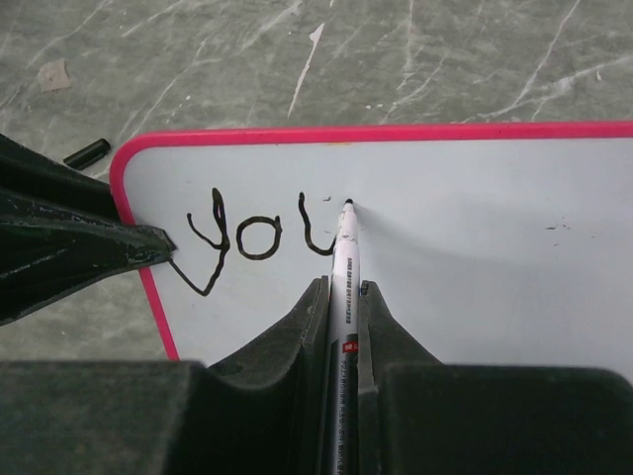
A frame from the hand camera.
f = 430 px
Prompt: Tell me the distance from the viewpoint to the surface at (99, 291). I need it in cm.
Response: approximately 40.5 cm

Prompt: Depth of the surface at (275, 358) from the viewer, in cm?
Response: approximately 8.2 cm

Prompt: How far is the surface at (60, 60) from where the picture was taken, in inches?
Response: approximately 17.9 in

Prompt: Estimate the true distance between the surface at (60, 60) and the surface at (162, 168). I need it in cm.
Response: approximately 35.3 cm

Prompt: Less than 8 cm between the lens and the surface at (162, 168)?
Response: no

